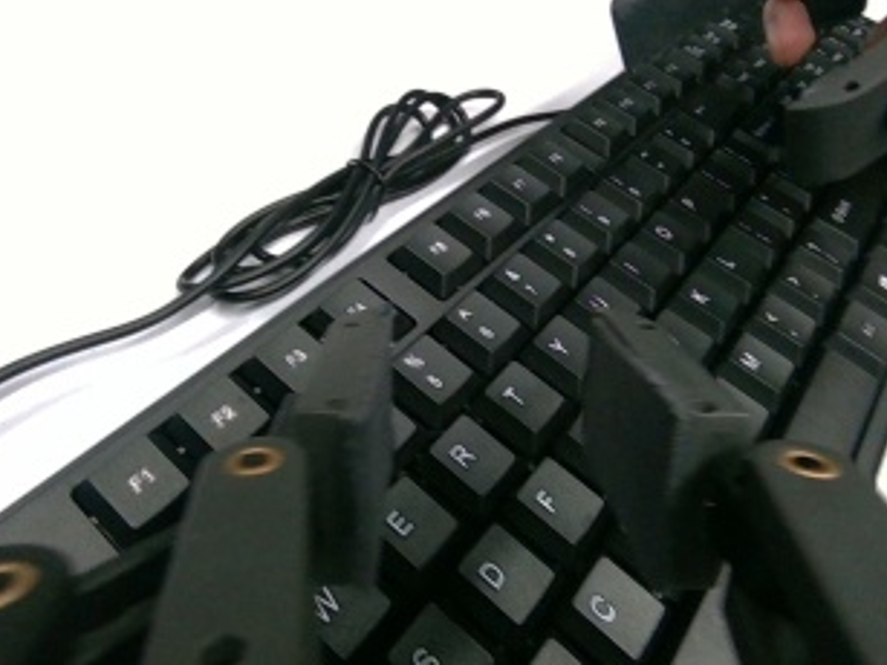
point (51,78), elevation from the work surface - 0 mm
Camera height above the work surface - 135 mm
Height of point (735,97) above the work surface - 20 mm
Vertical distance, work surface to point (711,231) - 17 mm
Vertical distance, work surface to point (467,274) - 18 mm
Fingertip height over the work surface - 44 mm
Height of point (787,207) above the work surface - 18 mm
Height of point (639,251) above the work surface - 20 mm
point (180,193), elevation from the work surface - 0 mm
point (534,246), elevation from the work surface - 19 mm
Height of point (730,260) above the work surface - 19 mm
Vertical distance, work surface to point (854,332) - 17 mm
